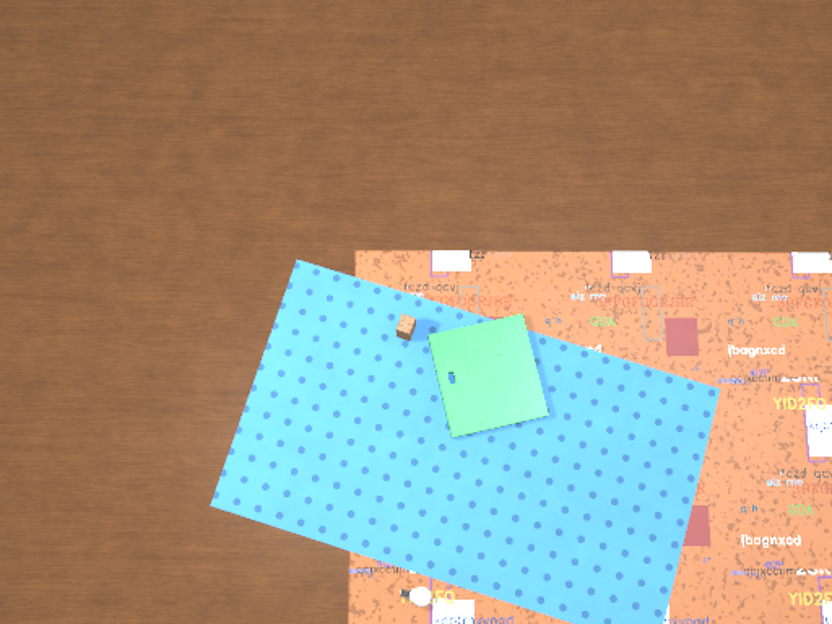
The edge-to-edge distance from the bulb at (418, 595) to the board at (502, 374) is 186 mm.
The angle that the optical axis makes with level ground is 79 deg.
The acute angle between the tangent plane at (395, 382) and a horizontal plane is 0 deg.
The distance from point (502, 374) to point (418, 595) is 293 mm.
